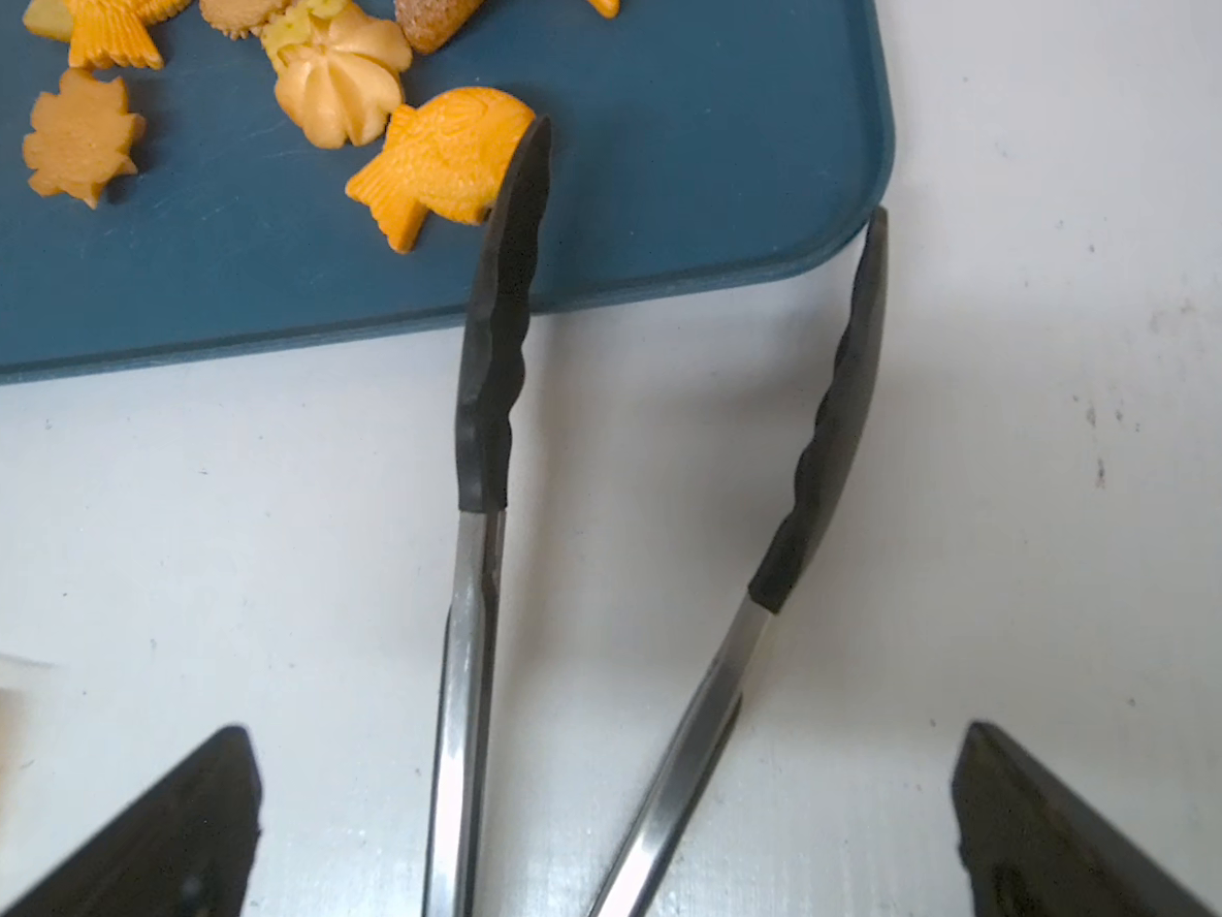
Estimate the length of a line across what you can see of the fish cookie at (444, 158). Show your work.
Physical size ≈ 5.5 cm
Opposite edges: (389, 244), (490, 88)
Size in the image = √((490 - 389)² + (244 - 88)²) = 186 px
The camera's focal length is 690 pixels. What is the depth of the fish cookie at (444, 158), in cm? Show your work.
Distance from the camera = focal length · physical size / size in the image = 690 · 5.5 / 186 = 20.4 cm
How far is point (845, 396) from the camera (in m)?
0.18
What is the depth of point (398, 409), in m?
0.21
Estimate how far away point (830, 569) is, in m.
0.18
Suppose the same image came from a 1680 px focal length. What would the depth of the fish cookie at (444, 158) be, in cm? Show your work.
Distance from the camera = focal length · physical size / size in the image = 1680 · 5.5 / 186 = 49.7 cm
